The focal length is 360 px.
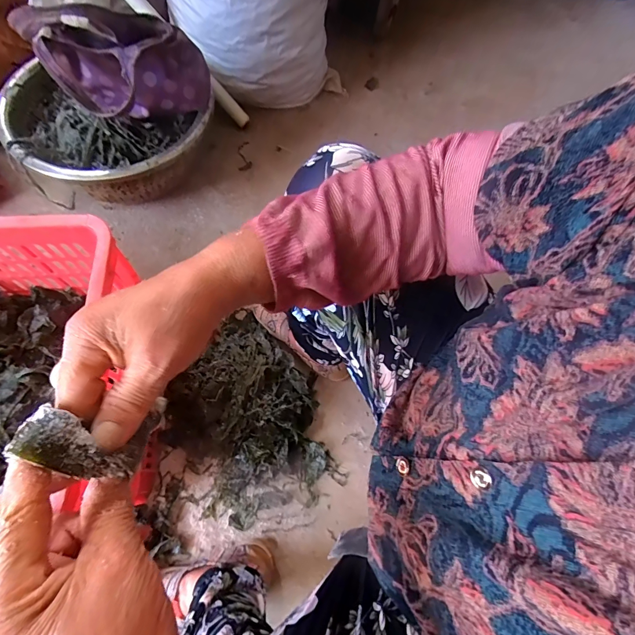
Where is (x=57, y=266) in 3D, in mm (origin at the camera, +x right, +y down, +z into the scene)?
(-379, -73, 501)

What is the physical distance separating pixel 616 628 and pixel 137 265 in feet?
2.690

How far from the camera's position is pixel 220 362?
617mm

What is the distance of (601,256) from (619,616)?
14.6cm

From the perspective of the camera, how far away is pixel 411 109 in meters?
1.072

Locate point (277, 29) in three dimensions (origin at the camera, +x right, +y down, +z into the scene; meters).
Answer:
(-0.089, -0.612, 0.779)

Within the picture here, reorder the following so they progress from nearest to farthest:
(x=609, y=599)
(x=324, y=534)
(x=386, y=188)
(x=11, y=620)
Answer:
(x=11, y=620), (x=609, y=599), (x=386, y=188), (x=324, y=534)

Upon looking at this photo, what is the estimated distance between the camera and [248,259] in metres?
0.205

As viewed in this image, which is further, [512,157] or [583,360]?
[512,157]

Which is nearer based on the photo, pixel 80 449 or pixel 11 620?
pixel 11 620

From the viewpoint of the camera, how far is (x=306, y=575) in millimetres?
545

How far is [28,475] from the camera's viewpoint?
14.1 cm

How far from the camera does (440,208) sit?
9.86 inches

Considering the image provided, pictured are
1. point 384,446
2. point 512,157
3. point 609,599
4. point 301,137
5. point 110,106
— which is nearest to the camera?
point 609,599

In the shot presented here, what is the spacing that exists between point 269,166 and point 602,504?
2.987 ft

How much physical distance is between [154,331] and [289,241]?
92 mm

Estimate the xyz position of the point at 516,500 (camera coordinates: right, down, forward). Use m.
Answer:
(0.108, 0.100, 0.199)

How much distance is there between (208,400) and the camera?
58.7cm

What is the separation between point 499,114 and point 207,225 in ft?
3.569

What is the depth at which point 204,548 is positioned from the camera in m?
0.546

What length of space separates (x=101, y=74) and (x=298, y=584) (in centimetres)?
92.4

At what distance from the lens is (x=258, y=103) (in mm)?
950

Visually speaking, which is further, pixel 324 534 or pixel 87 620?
pixel 324 534
